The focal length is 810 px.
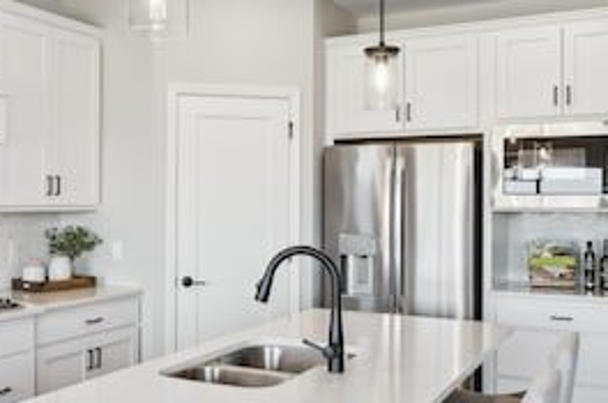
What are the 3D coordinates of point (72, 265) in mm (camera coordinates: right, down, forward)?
(-1368, 379, 4661)

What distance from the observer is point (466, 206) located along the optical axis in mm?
4558

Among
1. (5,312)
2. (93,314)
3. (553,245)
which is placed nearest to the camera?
(5,312)

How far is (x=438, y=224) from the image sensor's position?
4587mm

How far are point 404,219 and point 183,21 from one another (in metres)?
2.77

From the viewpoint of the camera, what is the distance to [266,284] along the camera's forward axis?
94.7 inches

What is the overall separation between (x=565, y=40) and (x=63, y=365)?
3.14 meters

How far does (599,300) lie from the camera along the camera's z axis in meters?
4.45

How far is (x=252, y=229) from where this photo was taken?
4.71 m

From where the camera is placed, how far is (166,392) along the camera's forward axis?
2170 millimetres

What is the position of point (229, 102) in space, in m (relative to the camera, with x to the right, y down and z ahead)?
(-0.45, -0.58, 4.69)

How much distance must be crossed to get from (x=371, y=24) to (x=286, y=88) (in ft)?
3.52

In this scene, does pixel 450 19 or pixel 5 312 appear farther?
pixel 450 19

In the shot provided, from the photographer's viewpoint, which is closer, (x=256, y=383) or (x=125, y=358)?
(x=256, y=383)

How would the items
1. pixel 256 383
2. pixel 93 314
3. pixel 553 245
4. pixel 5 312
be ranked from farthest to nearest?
1. pixel 553 245
2. pixel 93 314
3. pixel 5 312
4. pixel 256 383

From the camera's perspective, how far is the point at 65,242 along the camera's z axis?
14.9 feet

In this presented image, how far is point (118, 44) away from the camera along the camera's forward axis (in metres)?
4.68

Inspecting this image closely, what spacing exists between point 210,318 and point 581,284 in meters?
2.12

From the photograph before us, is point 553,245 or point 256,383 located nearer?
point 256,383

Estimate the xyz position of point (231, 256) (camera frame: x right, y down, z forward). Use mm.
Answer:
(-430, 319, 4678)

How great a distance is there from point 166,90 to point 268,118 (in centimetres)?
61

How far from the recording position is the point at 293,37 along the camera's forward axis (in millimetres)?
4815

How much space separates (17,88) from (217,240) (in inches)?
55.4
